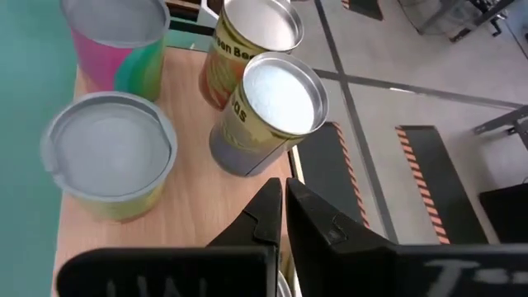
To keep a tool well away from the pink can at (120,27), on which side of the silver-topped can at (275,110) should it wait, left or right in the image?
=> right
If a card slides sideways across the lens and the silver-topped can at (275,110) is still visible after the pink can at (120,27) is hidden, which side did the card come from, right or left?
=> left
